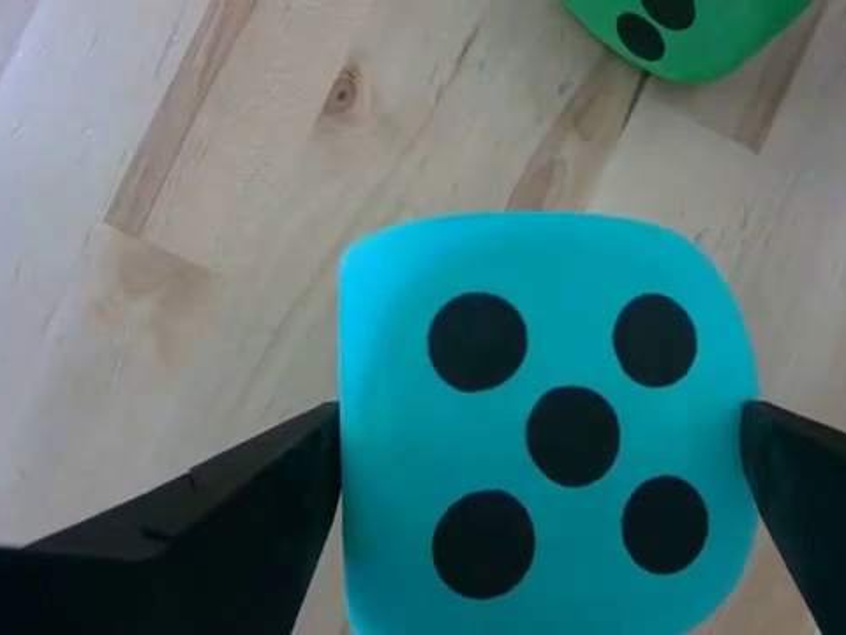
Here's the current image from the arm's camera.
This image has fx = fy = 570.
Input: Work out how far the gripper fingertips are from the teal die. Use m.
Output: 0.011 m.
